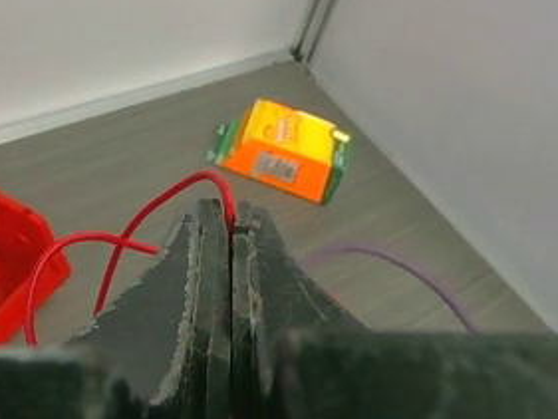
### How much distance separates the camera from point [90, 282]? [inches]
About 31.3 in

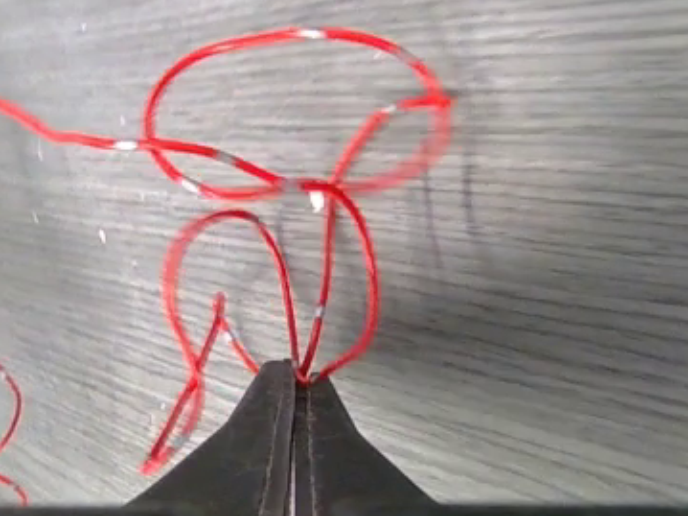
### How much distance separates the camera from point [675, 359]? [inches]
About 4.3 in

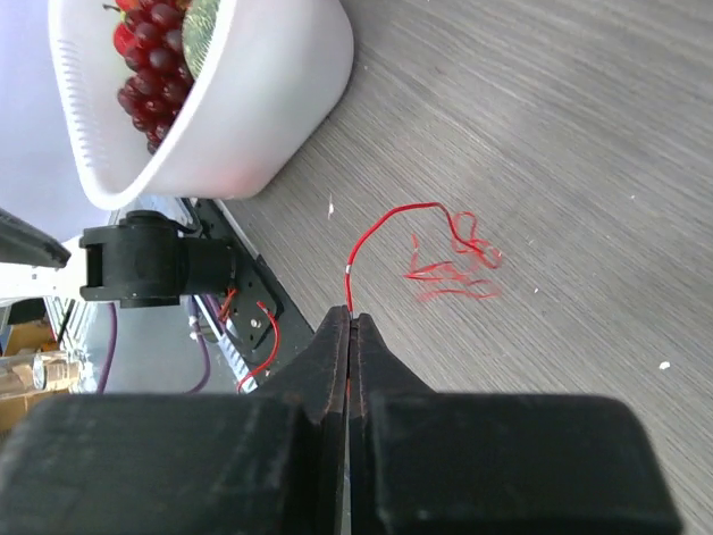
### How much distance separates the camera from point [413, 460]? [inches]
About 1.2 in

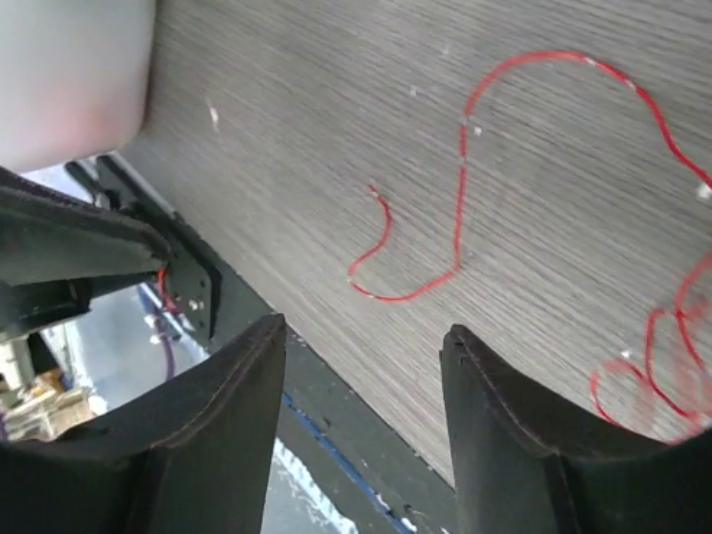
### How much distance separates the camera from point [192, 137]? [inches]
About 14.8 in

